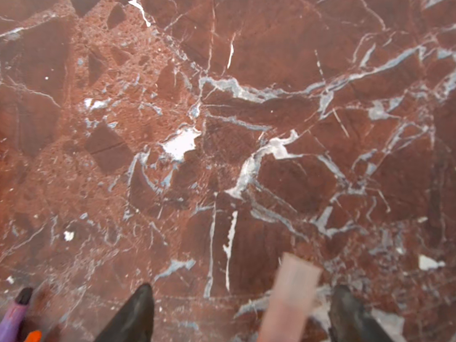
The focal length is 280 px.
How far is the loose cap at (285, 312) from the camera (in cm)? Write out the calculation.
Actual size ≈ 1.7 cm
Edges: (267, 306), (307, 319)
Apparent size = √((307 - 267)² + (319 - 306)²) = 42 px
Distance = focal length × actual size / apparent size = 280 × 1.7 / 42 = 11.3 cm
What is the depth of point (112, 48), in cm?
18.1
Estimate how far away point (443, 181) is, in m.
0.114
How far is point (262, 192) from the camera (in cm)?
13.2
